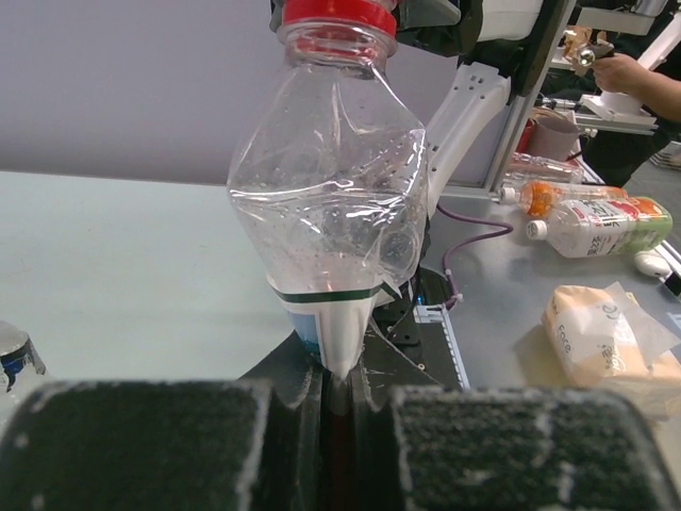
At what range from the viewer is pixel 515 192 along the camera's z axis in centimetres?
74.7

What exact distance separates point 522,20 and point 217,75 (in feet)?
1.487

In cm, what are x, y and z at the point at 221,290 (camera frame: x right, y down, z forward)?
(-15.7, 4.0, 53.3)

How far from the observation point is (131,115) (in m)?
0.688

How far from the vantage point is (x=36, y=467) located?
3.1cm

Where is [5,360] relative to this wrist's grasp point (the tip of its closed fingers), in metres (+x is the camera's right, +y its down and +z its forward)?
(-0.245, 0.056, 0.150)

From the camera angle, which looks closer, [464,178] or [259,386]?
[259,386]

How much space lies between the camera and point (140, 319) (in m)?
0.483

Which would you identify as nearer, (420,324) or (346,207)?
(346,207)

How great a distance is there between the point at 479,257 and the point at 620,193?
0.296 meters

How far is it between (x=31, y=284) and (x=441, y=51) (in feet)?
1.733

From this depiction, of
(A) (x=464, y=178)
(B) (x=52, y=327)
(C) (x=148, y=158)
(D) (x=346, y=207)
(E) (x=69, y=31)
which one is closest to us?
(D) (x=346, y=207)

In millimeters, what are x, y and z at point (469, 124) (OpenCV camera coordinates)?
(140, -150, 463)

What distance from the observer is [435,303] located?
55.2 cm

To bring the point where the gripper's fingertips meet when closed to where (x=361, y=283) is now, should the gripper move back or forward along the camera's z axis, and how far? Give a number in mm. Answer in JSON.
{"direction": "back", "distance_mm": 59}

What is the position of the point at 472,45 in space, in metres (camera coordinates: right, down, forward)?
(0.098, -0.161, 0.312)

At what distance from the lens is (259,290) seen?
1.775 feet

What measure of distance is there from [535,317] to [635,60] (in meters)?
0.938

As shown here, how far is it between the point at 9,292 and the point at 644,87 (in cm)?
139.9

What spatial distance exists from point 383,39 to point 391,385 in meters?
0.087

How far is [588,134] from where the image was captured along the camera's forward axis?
1122mm

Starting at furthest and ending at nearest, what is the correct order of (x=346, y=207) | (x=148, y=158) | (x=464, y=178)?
1. (x=464, y=178)
2. (x=148, y=158)
3. (x=346, y=207)

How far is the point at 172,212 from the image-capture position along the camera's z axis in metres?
0.645

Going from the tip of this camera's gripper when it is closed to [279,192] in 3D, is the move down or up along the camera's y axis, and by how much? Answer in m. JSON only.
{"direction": "up", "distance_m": 0.032}

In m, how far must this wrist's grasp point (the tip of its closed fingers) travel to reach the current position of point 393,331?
0.362

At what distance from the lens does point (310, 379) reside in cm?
8.1
